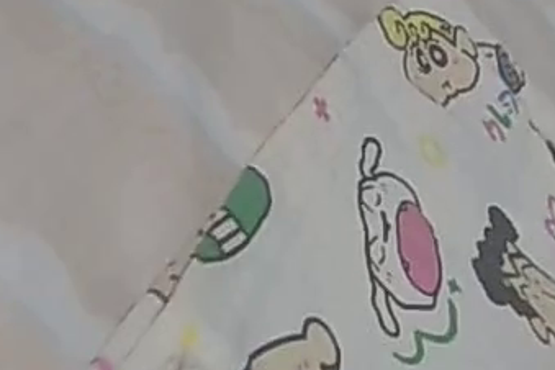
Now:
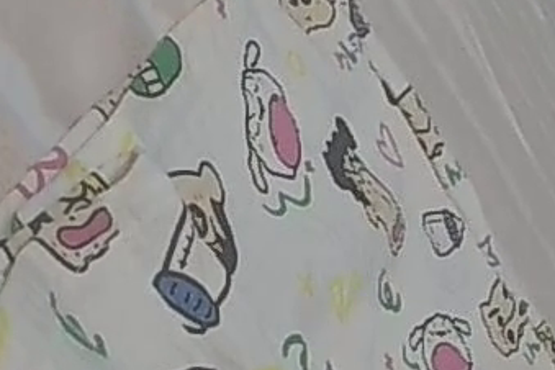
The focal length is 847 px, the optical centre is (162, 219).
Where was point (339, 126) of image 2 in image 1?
[493, 218]
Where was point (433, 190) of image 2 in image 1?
out of view
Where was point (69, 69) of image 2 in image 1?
[116, 243]
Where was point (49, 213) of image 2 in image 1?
out of view
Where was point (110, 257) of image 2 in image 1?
out of view
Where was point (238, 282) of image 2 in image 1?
out of view
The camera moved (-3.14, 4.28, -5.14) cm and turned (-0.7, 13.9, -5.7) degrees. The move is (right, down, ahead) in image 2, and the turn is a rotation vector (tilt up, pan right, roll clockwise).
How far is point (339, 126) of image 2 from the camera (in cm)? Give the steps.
Match in image 1: (493, 218)
Lens distortion: too large to triangulate
Depth by eye ≈ 34.9 cm
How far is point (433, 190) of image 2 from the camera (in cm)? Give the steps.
Match in image 1: out of view, so can't triangulate
Depth by eye ≈ 40.3 cm
